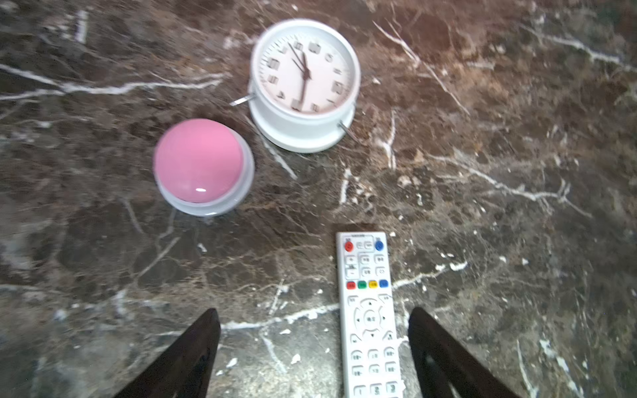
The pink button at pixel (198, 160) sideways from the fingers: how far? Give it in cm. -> 9.4 centimetres left
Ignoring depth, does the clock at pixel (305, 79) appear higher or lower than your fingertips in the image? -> higher
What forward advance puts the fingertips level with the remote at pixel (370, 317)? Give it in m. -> 0.070 metres
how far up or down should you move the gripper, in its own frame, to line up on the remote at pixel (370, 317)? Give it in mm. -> 96 millimetres down
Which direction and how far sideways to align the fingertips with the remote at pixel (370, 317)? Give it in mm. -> 54 millimetres right
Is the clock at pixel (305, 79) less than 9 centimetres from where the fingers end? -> no
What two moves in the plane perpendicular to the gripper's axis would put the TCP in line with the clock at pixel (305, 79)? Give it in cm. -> 0.3 centimetres left, 8.2 centimetres up
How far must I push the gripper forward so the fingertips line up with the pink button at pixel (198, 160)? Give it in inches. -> 4.8 inches
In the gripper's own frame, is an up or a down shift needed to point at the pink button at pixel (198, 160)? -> up
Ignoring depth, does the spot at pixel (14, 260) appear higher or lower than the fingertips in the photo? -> higher
